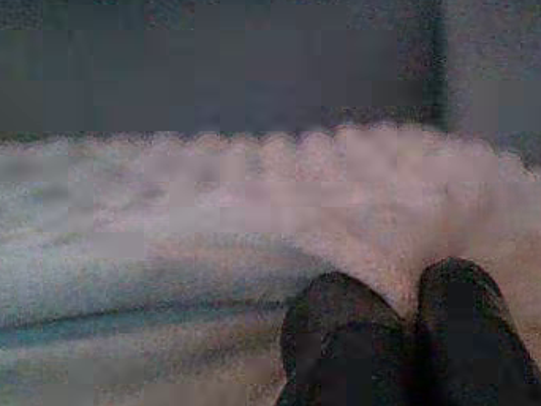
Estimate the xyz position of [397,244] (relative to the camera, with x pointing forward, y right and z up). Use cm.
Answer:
(9.8, 2.0, -0.6)

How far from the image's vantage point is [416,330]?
3.19 inches

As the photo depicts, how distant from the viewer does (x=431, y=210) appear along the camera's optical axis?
116 millimetres

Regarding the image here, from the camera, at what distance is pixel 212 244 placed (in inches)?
4.06

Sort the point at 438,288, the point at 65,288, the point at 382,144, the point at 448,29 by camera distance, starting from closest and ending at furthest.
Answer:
the point at 438,288 < the point at 65,288 < the point at 382,144 < the point at 448,29

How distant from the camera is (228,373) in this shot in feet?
0.318

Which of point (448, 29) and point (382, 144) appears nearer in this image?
point (382, 144)

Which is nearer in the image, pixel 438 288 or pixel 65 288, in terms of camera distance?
pixel 438 288

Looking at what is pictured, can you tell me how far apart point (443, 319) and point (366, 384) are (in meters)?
0.017

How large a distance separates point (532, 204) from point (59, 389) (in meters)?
0.100

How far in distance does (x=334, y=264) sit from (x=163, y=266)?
0.027 m

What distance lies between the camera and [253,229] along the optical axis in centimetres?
10.3

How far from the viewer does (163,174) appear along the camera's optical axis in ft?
0.508

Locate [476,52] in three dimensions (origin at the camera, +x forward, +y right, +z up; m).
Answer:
(0.656, 0.213, 0.154)

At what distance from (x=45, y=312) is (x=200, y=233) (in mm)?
26

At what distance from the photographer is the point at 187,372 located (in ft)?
0.320

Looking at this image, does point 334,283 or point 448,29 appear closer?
point 334,283

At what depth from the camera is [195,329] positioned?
0.329ft

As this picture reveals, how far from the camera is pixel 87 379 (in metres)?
0.096

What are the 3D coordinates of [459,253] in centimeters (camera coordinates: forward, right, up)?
(11.1, 3.4, -0.9)

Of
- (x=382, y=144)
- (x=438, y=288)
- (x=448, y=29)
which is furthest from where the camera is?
(x=448, y=29)

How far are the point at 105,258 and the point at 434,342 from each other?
56 mm
